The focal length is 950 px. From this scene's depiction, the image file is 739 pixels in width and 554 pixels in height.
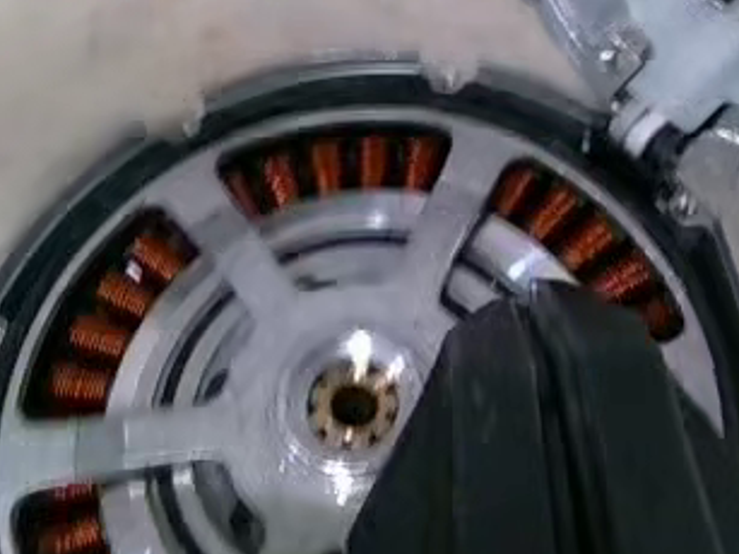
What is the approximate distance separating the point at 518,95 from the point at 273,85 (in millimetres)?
39

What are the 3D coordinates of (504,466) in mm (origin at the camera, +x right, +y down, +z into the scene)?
(10, 14, 68)

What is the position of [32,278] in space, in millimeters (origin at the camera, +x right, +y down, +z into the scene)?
(-49, 0, 142)

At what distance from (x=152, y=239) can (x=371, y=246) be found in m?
0.03

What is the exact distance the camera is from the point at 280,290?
5.24 inches

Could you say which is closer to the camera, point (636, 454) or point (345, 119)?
point (636, 454)

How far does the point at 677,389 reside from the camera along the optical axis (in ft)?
0.24

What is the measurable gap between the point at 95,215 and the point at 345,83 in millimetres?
42

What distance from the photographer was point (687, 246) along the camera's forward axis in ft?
0.42

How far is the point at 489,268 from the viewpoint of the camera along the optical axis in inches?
5.18

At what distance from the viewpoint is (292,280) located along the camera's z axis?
13.3 cm

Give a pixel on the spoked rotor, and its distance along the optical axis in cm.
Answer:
(200,468), 13.1 cm

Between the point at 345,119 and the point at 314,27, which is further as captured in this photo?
the point at 314,27

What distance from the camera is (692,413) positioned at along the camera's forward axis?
72mm

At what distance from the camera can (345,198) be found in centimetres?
13.6

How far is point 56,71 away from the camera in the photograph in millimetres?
193

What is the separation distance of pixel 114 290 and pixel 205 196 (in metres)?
0.02
